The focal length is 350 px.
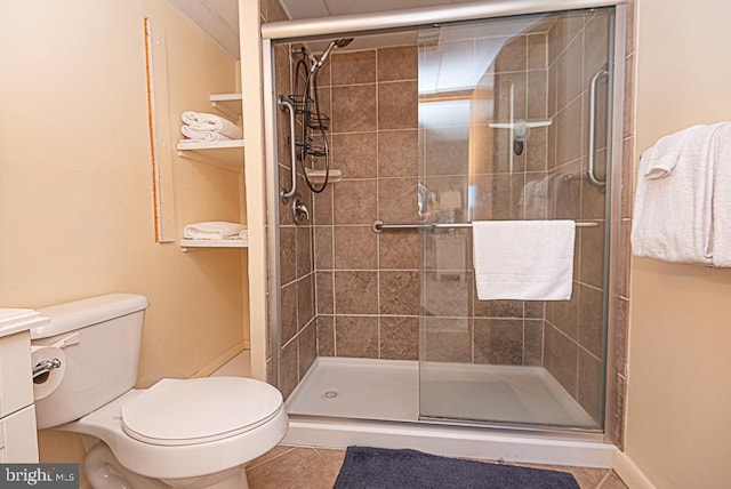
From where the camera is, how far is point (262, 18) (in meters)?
1.51

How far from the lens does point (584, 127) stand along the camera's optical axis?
59.6 inches

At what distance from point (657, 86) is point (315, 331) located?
2.09m

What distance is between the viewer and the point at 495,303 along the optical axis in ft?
5.85

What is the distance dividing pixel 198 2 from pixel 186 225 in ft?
3.42

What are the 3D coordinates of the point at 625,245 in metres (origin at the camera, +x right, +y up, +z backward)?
(0.99, 0.00, -1.35)

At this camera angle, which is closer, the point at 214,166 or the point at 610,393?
the point at 610,393

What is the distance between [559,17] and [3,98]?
194 centimetres

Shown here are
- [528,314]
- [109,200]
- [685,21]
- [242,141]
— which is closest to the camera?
[685,21]

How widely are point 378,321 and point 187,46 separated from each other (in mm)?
1891

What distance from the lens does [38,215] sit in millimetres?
1062

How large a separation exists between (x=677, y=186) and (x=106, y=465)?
6.17ft

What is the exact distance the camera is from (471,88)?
5.52ft

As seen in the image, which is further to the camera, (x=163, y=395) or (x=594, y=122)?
(x=594, y=122)

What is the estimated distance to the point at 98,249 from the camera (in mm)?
1260

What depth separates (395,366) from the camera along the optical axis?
233 centimetres

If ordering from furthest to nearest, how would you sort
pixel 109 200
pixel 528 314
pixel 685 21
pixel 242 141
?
pixel 528 314
pixel 242 141
pixel 109 200
pixel 685 21

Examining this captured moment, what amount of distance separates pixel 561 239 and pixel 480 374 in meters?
0.80

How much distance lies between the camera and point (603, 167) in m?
1.43

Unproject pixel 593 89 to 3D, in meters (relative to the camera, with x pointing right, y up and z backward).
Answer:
(0.95, 0.64, -1.46)

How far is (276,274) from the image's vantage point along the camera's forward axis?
161 centimetres

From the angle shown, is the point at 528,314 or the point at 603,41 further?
the point at 528,314

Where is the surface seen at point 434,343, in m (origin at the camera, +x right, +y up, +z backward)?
(0.34, -0.49, -1.75)
